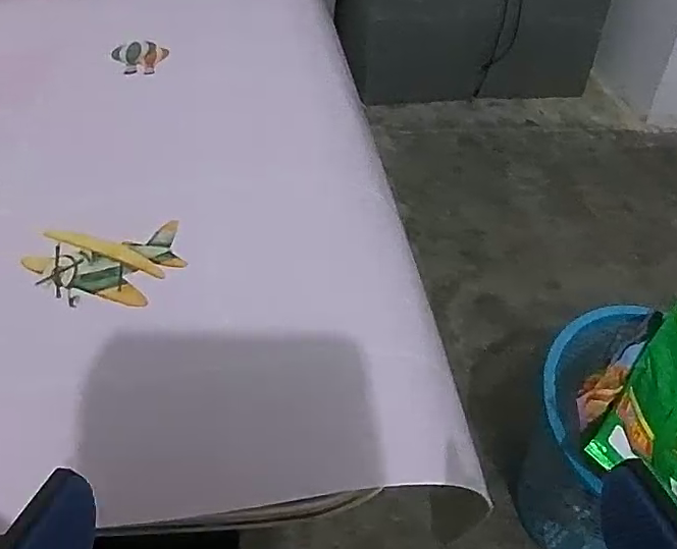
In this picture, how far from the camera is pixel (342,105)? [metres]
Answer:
0.353 metres, roughly.
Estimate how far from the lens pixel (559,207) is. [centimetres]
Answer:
106.6 centimetres, roughly.
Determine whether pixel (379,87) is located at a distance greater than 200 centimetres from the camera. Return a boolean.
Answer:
False
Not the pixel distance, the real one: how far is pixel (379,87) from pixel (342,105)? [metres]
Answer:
Around 0.911 metres.
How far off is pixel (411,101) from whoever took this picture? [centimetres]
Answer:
The camera is 125.2 centimetres from pixel (411,101).
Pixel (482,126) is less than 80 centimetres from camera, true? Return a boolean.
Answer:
False
